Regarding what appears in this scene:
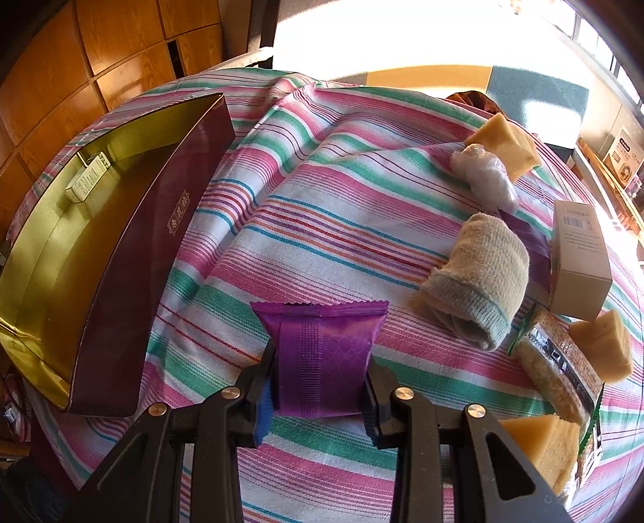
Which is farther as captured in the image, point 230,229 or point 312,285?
point 230,229

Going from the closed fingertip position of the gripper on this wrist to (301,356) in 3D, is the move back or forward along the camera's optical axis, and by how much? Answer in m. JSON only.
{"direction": "back", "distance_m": 0.039}

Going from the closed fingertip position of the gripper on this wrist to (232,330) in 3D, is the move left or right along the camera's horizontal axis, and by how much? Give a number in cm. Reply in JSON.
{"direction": "left", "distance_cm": 4.7}

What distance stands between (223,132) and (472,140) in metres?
0.24

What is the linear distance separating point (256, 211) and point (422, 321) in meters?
0.13

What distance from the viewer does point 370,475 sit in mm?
94

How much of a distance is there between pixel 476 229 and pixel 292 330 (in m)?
0.12

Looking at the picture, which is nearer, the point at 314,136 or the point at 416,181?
the point at 416,181

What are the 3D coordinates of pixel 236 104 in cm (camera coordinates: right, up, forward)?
(-11.2, 24.9, 27.0)

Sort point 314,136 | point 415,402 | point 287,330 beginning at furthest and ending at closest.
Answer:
point 314,136, point 287,330, point 415,402

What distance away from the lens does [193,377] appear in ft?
0.37

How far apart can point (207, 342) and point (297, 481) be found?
8.8 cm

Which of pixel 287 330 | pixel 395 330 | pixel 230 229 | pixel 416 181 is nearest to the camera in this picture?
pixel 287 330

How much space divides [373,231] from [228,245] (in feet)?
0.32

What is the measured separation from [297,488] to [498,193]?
9.86 inches

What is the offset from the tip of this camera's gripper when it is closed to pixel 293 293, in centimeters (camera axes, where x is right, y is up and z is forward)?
(-1.4, 3.0, 1.0)

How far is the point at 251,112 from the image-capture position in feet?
0.82

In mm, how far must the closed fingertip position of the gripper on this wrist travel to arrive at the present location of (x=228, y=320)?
52

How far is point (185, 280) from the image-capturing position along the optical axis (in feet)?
0.47

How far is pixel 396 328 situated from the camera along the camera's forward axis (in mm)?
132

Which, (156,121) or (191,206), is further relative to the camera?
(156,121)

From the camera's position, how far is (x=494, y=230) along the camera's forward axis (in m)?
0.12

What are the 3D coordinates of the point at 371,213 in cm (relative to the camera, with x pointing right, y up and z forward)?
(3.9, 4.7, 16.7)

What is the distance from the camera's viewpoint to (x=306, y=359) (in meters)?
0.09

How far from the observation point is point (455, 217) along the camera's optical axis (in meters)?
0.17

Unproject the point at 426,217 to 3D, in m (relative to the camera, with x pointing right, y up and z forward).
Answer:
(0.083, 0.048, 0.170)

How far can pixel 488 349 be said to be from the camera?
0.358 ft
